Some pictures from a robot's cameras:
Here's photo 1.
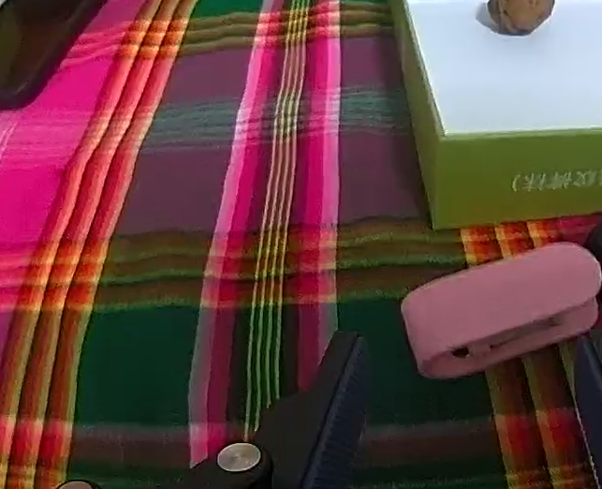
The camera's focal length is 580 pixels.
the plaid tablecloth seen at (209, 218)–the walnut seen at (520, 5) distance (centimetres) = 15.0
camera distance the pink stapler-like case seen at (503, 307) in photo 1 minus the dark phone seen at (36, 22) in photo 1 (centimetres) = -15.2
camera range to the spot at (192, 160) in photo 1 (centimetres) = 20.2
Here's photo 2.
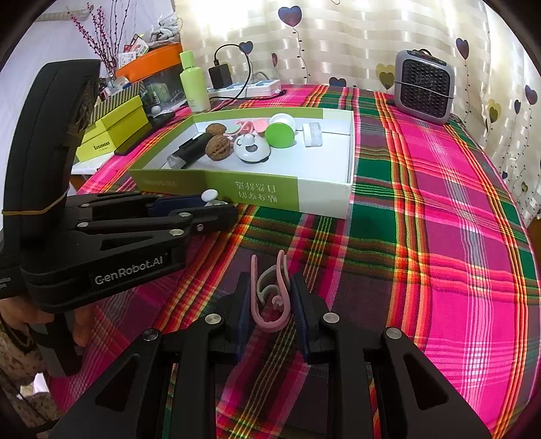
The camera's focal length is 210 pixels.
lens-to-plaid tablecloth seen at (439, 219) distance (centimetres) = 13.6
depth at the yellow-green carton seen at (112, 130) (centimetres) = 35.8
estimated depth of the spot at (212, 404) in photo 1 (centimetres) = 14.3
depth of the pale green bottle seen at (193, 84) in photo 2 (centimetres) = 33.7
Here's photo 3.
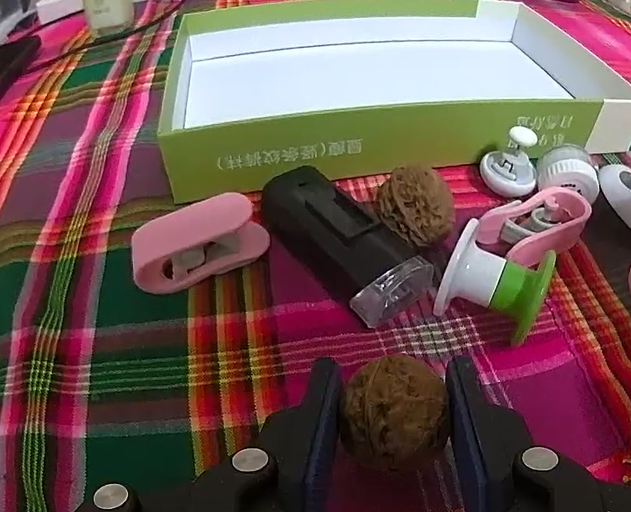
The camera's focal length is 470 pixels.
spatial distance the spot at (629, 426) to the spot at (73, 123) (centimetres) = 31.2
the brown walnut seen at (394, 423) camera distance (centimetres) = 9.8
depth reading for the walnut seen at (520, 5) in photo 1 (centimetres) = 21.1
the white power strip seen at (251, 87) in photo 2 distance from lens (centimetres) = 39.6
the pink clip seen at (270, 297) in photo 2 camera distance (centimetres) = 11.4
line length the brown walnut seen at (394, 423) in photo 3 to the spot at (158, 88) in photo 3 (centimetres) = 24.6
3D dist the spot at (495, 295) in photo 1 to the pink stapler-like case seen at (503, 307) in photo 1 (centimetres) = 0.3
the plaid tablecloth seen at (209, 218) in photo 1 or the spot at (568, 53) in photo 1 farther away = spot at (568, 53) in photo 1
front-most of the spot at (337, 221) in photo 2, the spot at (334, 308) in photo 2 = spot at (334, 308) in photo 2
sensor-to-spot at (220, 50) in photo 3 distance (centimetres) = 28.3
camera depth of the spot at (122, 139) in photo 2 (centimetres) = 39.6
